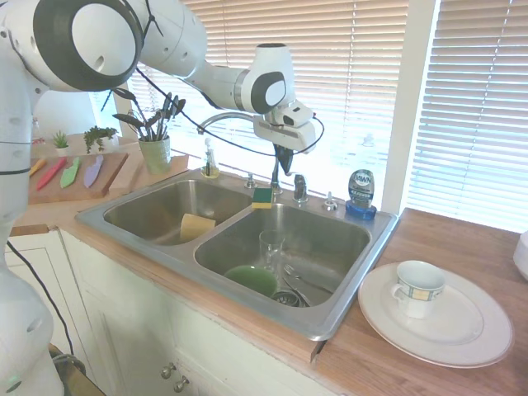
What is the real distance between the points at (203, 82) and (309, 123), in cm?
26.9
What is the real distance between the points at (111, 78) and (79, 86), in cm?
3.5
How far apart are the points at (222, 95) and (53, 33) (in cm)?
42.2
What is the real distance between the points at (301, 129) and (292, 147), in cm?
6.9
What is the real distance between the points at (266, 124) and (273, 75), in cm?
18.8
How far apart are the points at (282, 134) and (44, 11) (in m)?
0.581
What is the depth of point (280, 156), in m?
0.905
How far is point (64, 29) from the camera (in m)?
0.308
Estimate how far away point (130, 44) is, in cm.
35.3
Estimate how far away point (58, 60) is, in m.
0.322
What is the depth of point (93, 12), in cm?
31.9
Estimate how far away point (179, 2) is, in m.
0.467
